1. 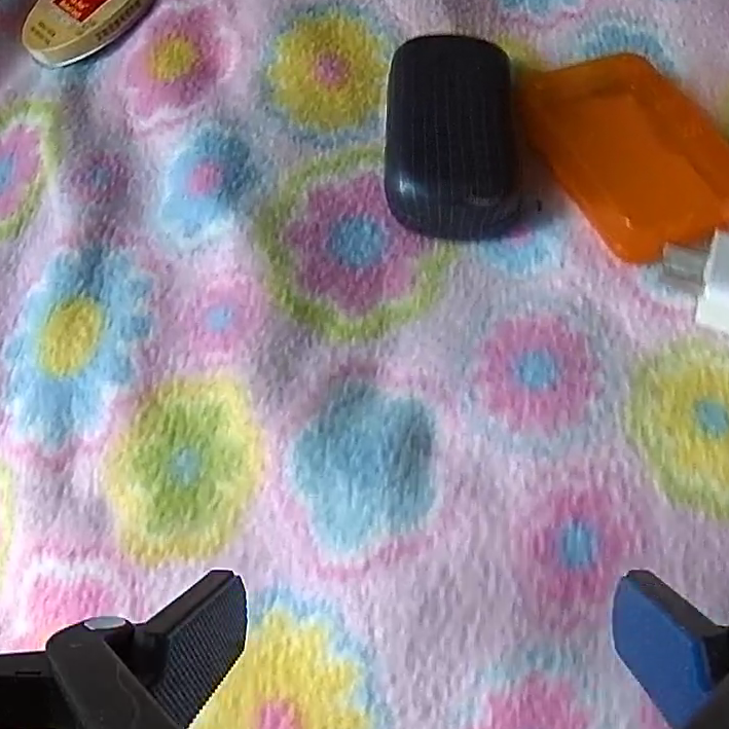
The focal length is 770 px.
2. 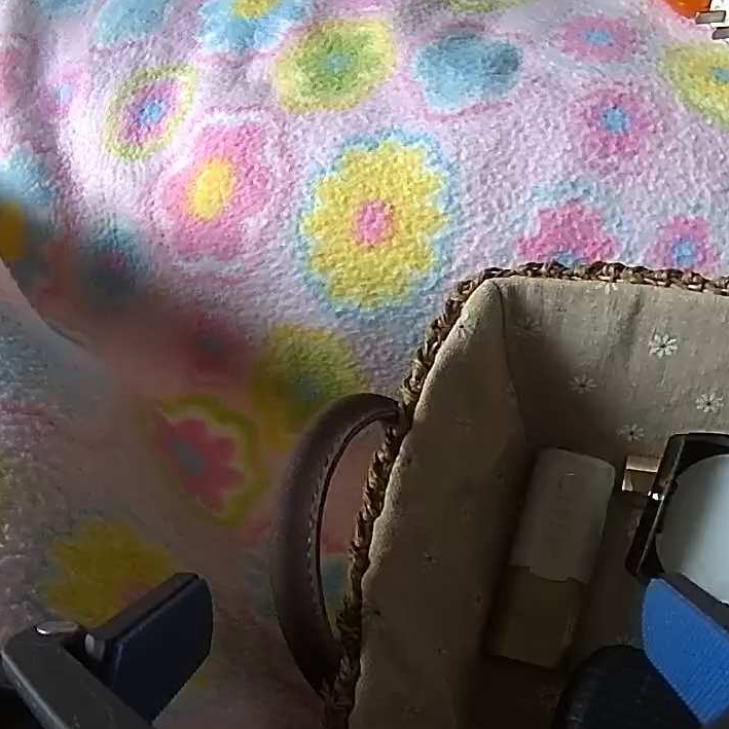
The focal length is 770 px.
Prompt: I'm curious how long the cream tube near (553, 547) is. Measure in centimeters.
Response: 8.0 cm, roughly.

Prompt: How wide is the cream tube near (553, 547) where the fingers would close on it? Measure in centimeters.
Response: Best guess: 3.1 cm.

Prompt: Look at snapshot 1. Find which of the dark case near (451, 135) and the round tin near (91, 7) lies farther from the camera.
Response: It would be the round tin.

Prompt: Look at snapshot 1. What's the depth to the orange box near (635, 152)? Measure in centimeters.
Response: I'd estimate 25.0 cm.

